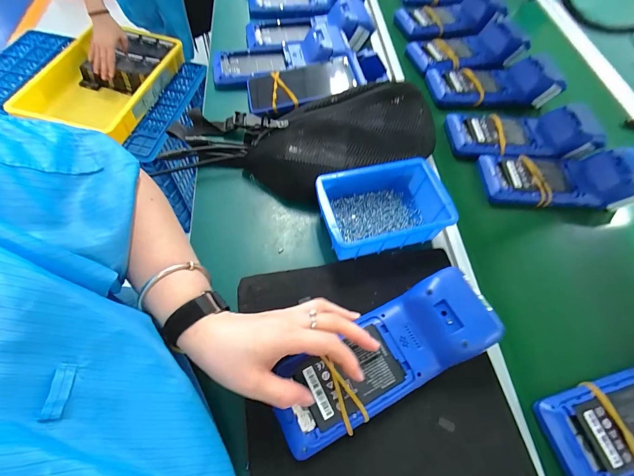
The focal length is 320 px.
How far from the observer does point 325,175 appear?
1.208 feet

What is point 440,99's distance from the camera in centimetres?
52.4

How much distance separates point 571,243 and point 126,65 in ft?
4.417

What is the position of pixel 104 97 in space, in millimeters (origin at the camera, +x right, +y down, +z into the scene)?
(-618, -408, 918)

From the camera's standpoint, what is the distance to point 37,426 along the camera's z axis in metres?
0.168

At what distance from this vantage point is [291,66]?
506 millimetres

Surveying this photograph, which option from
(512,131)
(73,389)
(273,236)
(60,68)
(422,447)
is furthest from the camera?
(60,68)

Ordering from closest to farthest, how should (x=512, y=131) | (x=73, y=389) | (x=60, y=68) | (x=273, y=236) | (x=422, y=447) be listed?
(x=73, y=389)
(x=422, y=447)
(x=273, y=236)
(x=512, y=131)
(x=60, y=68)

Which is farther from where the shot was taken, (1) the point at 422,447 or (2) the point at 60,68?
(2) the point at 60,68

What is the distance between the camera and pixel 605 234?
0.830 metres

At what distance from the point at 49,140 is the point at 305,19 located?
0.494 m

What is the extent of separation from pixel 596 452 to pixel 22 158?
0.540 m

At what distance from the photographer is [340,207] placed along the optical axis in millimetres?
402

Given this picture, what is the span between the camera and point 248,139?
1.383ft

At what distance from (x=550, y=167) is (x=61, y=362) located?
58.8 cm

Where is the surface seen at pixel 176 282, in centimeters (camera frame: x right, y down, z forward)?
(-12.2, 3.9, 27.4)

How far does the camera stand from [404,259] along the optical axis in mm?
377

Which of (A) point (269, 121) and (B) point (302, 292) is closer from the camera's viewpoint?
(B) point (302, 292)

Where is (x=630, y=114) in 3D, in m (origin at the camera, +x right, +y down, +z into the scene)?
(0.544, -0.214, 0.546)

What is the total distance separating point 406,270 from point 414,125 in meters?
0.199

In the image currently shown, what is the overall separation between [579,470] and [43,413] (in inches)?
16.34

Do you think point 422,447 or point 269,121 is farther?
point 269,121

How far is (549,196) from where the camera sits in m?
0.436
